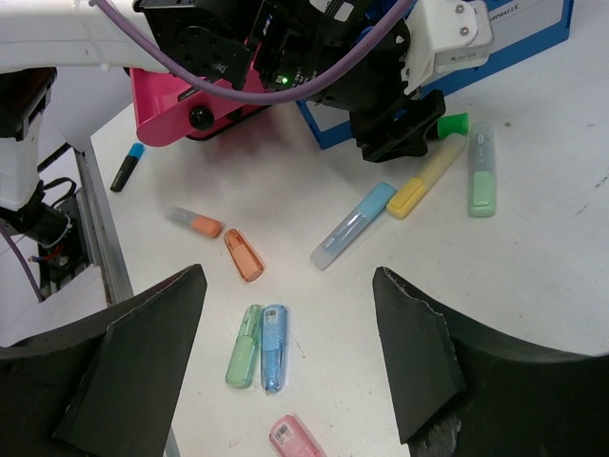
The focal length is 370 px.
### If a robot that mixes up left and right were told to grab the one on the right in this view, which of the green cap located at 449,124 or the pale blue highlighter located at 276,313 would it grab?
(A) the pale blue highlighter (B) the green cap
A

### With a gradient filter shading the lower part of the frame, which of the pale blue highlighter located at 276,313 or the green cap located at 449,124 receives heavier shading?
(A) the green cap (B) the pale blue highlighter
B

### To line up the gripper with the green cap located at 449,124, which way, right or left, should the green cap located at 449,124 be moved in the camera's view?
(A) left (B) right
A

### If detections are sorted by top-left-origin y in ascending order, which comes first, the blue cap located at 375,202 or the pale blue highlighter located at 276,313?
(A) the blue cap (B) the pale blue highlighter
A

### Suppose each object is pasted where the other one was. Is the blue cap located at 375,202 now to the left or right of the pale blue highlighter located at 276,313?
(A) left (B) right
A

